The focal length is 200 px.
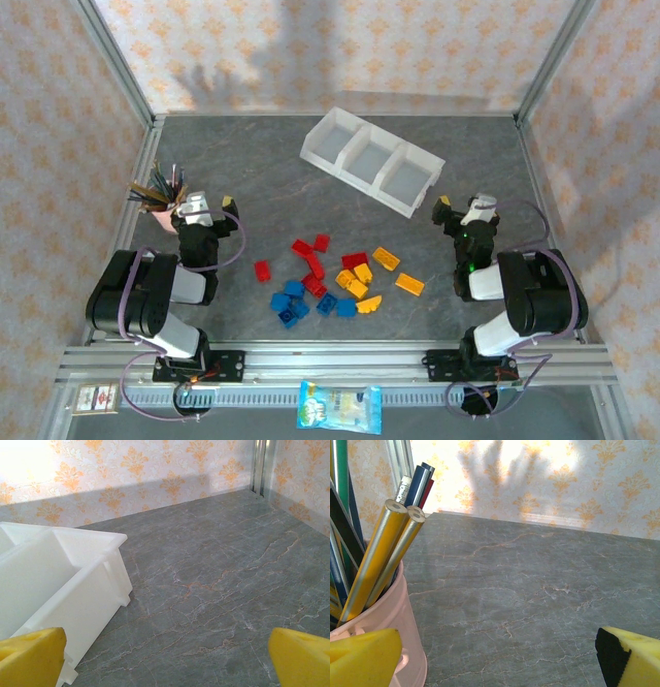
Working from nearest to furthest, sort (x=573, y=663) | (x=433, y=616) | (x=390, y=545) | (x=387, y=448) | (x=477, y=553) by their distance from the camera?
(x=390, y=545)
(x=573, y=663)
(x=433, y=616)
(x=477, y=553)
(x=387, y=448)

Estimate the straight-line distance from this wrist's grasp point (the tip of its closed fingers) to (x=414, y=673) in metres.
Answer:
0.103

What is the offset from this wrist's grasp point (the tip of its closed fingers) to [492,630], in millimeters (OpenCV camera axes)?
(-1, 39, 131)

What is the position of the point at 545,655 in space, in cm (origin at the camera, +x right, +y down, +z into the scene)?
(5.4, 9.2, 20.3)

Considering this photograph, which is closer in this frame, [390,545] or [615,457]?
[390,545]

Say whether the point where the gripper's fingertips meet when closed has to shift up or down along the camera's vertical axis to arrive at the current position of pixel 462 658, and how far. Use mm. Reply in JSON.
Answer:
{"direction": "down", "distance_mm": 57}

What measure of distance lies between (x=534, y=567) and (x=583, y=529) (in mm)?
225

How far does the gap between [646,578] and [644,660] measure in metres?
0.319

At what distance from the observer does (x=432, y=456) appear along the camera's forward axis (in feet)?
1.489

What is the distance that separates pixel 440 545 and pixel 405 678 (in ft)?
0.849

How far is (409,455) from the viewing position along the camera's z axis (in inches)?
17.68

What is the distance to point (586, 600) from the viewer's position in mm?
271

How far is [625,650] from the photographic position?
0.237ft

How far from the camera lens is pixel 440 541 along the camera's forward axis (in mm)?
385

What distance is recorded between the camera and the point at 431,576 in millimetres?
297

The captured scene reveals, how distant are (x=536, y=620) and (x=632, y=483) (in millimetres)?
368

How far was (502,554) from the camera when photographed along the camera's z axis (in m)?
0.353

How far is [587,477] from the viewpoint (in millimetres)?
417

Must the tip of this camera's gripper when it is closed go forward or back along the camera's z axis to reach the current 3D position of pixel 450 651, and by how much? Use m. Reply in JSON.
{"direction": "forward", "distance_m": 0.108}

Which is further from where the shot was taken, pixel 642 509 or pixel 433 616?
pixel 642 509

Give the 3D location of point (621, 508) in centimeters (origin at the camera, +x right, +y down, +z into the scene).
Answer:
(28.1, -12.2, 43.7)

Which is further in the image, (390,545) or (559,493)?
(559,493)

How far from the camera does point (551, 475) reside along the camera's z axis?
1.404 feet

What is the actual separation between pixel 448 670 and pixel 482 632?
5.2 centimetres

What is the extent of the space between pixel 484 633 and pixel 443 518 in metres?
0.327

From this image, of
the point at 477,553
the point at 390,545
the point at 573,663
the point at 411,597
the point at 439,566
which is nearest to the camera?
the point at 390,545

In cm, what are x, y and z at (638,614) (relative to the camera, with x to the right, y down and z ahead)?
(18.4, 6.4, 25.4)
